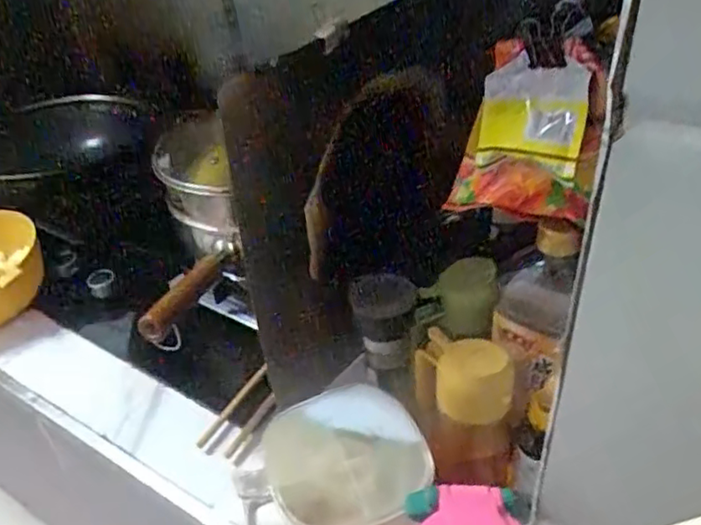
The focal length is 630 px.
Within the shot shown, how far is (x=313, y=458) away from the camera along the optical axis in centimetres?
56.1

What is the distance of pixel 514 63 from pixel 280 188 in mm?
294

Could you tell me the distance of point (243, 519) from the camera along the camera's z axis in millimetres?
610

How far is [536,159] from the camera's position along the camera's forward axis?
1.482 ft

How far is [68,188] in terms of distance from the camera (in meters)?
0.82

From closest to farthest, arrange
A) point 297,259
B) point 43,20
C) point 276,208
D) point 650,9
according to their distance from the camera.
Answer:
point 650,9
point 43,20
point 276,208
point 297,259

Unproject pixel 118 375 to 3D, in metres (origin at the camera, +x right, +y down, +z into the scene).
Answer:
(-0.284, 0.139, 0.771)

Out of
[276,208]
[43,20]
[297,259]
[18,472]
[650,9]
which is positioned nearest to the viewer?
[650,9]

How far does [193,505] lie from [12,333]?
409 millimetres

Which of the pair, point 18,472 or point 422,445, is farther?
point 18,472

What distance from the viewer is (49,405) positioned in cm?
74.0

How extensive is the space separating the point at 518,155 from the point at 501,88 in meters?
0.05

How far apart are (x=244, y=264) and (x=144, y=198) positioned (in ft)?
0.47

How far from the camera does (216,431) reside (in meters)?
0.69

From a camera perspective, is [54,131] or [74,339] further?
[74,339]

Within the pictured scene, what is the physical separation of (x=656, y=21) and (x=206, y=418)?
60.2cm

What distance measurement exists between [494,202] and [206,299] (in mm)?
463

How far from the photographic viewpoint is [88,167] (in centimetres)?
76.4

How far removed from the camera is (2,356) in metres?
0.81

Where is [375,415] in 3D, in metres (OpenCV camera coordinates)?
(0.023, 0.140, 0.572)

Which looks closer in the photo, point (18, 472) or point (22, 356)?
point (22, 356)

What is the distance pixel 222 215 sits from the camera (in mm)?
725

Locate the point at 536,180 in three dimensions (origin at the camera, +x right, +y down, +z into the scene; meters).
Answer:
(0.138, -0.061, 0.465)
